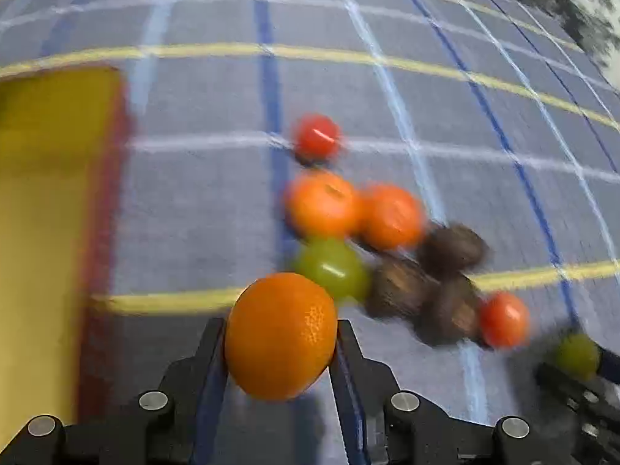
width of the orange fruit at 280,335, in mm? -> 31
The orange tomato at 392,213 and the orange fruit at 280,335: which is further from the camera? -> orange tomato
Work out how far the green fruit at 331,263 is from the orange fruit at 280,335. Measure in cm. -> 7.9
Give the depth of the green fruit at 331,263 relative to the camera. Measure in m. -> 0.172
